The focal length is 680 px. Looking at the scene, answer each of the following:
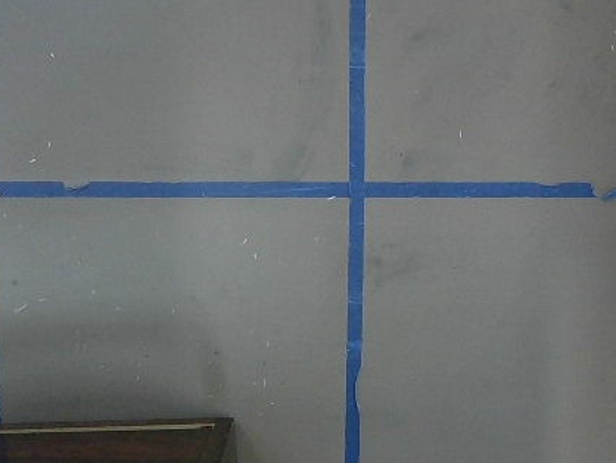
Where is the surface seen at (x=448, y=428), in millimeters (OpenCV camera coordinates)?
(96, 134, 459)

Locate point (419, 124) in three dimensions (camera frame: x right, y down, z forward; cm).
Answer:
(7.1, -6.8, 44.0)

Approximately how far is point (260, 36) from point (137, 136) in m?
0.10

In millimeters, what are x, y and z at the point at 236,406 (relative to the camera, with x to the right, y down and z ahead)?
(-48, 118, 458)

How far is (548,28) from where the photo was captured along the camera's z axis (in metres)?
0.43

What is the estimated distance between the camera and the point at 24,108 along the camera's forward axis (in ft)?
1.45

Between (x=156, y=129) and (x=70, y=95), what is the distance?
0.191 ft

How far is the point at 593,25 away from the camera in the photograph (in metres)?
0.43

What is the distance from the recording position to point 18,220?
44.8 cm

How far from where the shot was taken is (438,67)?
0.44 metres

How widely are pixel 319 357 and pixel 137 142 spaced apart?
183mm

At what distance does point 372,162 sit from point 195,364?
0.18 metres

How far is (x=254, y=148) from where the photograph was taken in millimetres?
443

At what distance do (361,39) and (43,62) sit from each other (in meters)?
0.20

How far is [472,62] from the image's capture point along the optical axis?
0.44m

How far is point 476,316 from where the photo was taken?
0.45 m

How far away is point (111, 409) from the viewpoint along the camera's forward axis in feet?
1.51

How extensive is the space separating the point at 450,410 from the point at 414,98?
0.21 m
